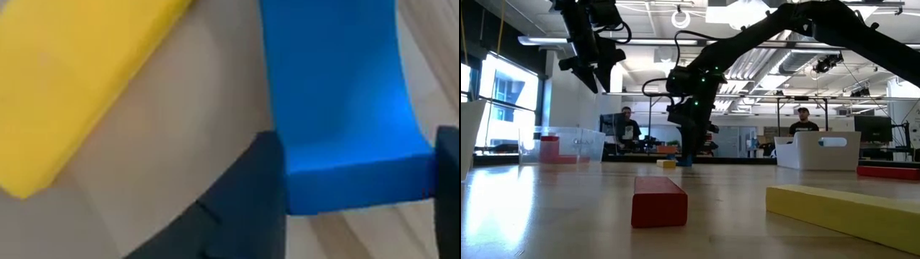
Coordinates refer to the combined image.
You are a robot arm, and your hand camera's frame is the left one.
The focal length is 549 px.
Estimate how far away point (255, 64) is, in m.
0.131
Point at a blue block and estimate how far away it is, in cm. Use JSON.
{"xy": [334, 43], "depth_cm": 10.6}
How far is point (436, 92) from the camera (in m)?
0.131
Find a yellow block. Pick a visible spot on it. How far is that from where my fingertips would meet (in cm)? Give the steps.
Where the fingertips would meet: at (354, 154), depth ≈ 10.9 cm
Yellow block: at (56, 70), depth ≈ 11.7 cm
Forward = object depth − fingertip depth = 11.7 − 10.9 = 0.8 cm
Right of the fingertips ≈ -6.3 cm
Down from the fingertips ≈ -1.6 cm
Straight-line distance = √(forward² + right² + down²) = √(0.8² + (-6.3)² + (-1.6)²) = 6.5 cm
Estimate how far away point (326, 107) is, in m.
0.105
